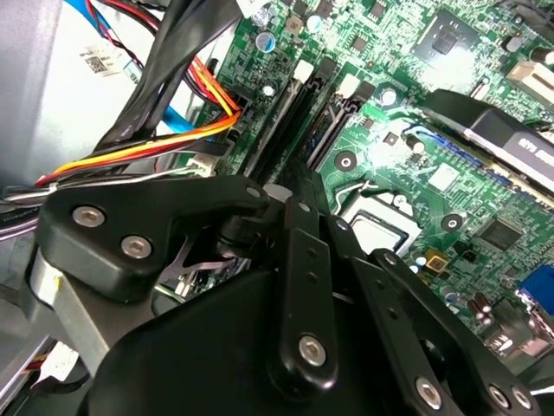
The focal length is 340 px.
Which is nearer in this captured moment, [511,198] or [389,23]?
[389,23]

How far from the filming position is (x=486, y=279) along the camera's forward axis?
0.219 meters

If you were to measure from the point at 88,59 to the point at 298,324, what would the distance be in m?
0.126

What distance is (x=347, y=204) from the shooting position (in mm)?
196

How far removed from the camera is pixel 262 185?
0.190 meters

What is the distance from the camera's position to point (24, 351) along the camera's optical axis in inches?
5.72

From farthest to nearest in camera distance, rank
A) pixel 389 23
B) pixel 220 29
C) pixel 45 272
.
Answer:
pixel 389 23 > pixel 220 29 > pixel 45 272

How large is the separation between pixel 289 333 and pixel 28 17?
8.40 inches

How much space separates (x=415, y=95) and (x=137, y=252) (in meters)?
0.154

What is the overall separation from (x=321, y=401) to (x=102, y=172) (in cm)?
12.4

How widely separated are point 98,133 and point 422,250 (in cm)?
21.0

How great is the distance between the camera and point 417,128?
16.4cm

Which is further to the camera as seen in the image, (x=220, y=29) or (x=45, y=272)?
(x=220, y=29)

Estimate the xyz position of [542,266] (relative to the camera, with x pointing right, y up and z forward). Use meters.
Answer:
(0.166, -0.038, 0.211)

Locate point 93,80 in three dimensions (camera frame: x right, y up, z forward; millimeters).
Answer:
(-102, 70, 191)

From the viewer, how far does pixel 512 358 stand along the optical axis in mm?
232

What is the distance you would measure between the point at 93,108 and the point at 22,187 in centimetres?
7.6

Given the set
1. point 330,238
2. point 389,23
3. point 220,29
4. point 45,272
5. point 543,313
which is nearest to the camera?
point 45,272

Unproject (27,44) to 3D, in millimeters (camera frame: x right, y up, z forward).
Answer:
(-135, 87, 184)

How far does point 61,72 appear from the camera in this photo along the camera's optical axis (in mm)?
190

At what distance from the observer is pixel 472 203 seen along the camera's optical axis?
19.6cm

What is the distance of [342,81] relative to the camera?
0.152 meters

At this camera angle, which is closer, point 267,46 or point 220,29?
point 220,29
